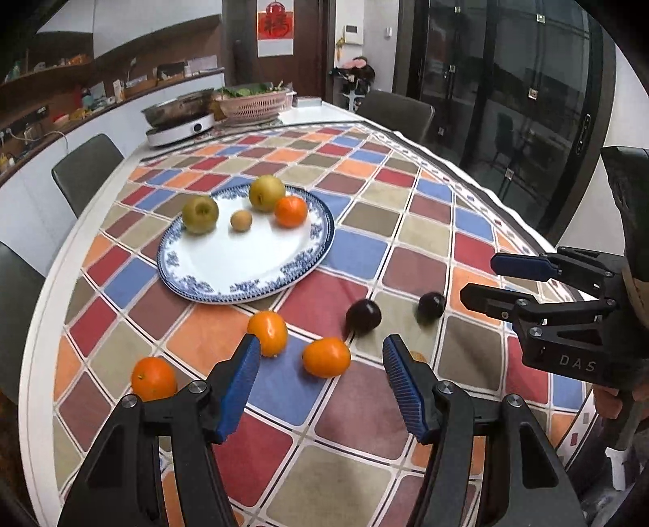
What's the depth to the orange at 290,211? Give it in m. Answer: 0.284 m
What is the depth value of point 488,175? Give it in m. Answer: 1.155 m
The pan at 178,109 and the chequered cloth at 365,251: which is further from the camera? Answer: the pan
From the camera's point of view, is the blue-rimmed white plate at 243,264 more than 0.6 m away? Answer: no
depth of the small brown fruit at 241,221
Give it in m. Answer: 0.285 m
Between the orange at 290,211 and the pan at 178,109, how far is it? Give it in m. Answer: 0.629 m
